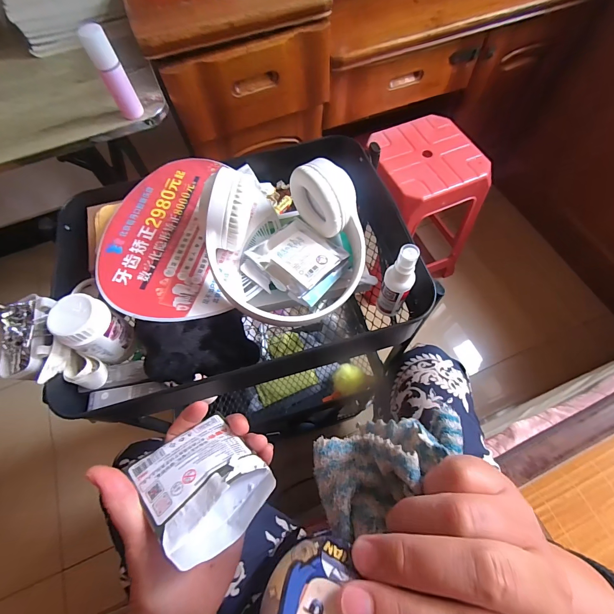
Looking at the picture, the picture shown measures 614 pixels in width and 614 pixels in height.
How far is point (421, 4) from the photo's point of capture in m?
0.82

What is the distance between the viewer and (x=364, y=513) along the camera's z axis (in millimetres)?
182

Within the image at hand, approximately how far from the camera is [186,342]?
1.071 feet

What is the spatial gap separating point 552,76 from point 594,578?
163.2cm

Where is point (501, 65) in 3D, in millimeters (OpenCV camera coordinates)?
(617, -765, 1015)

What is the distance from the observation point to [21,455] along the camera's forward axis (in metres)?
1.37

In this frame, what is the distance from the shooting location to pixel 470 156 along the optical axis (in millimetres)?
909

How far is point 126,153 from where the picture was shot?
111.7 cm

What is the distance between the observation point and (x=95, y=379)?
1.114 ft

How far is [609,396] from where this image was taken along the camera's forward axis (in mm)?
624

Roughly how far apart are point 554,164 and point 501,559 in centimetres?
179.3

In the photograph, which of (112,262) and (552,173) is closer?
(112,262)

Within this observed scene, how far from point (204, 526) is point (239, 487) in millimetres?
32

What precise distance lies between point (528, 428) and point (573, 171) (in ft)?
4.39

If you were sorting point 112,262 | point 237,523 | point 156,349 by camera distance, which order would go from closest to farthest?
point 237,523, point 156,349, point 112,262

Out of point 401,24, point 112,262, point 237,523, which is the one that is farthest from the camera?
point 401,24

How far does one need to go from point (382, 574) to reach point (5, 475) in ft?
6.13

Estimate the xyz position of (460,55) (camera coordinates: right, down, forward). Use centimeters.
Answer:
(42.1, -69.0, 87.9)

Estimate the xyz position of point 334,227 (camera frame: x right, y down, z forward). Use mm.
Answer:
(31, -91, 368)

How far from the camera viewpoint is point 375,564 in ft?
0.45

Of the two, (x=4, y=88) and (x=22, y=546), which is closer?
(x=4, y=88)

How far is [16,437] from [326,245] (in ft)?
5.47

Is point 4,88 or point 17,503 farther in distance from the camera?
point 17,503
